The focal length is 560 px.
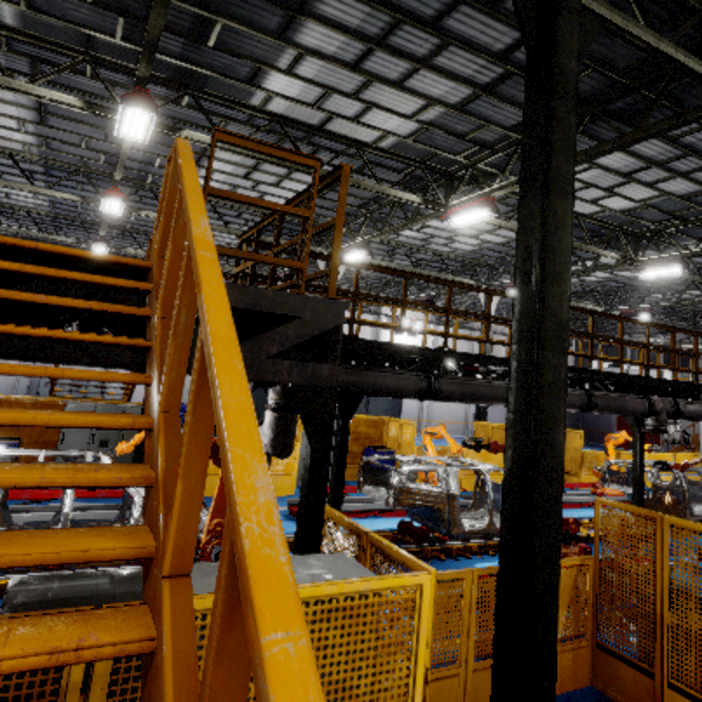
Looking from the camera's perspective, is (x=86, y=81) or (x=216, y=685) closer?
(x=216, y=685)

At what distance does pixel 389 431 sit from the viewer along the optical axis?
67.8 feet

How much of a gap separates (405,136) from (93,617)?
39.7 feet

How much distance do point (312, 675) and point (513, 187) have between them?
12035mm

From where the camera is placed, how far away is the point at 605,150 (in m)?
9.39

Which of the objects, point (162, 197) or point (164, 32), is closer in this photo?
point (162, 197)

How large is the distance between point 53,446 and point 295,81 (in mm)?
11987

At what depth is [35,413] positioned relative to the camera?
273 cm

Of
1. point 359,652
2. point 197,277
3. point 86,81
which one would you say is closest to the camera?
point 197,277

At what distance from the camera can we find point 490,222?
48.3 ft

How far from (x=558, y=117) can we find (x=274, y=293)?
344 centimetres

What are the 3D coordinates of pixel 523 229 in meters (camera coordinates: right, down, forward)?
(1.82, -1.29, 5.55)

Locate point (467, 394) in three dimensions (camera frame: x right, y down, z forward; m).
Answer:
(2.16, 0.73, 10.09)

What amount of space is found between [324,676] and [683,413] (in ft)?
39.6

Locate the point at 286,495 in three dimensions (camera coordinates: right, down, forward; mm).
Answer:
(-1746, 4049, 17192)

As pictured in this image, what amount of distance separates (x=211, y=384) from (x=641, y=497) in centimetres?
1355

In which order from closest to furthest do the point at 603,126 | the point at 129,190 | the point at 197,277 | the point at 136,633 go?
the point at 136,633 → the point at 197,277 → the point at 603,126 → the point at 129,190

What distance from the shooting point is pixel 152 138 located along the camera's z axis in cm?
1462

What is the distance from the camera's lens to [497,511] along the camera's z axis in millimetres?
14174

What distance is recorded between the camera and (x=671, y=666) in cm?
646

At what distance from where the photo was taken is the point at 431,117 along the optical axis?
11378 mm

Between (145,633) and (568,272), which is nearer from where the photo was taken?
(145,633)

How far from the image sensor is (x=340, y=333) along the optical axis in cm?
527
